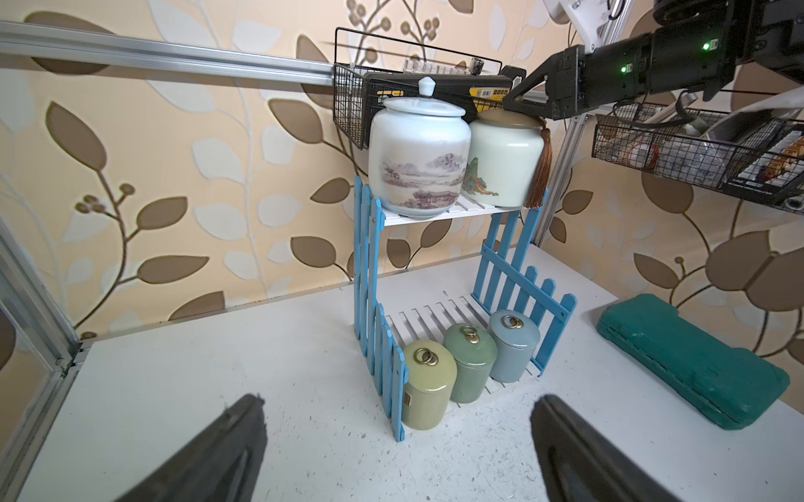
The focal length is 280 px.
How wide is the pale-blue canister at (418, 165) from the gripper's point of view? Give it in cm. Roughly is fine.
Measured across, the pale-blue canister at (418, 165) comes to 11 centimeters.
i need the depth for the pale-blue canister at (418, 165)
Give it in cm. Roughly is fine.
In camera coordinates, the pale-blue canister at (418, 165) has a depth of 30 centimeters.
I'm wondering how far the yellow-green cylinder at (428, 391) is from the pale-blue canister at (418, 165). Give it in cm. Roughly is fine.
In the real scene, the pale-blue canister at (418, 165) and the yellow-green cylinder at (428, 391) are separated by 26 centimeters, point to point.
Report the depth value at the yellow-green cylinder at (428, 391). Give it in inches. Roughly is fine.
The yellow-green cylinder at (428, 391) lies at roughly 14 inches from the camera.
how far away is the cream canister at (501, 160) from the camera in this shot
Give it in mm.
From where the picture was taken, the cream canister at (501, 160) is about 382 millimeters away.
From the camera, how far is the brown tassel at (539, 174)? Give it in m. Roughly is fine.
The z-distance from the camera to the brown tassel at (539, 174) is 0.39 meters.
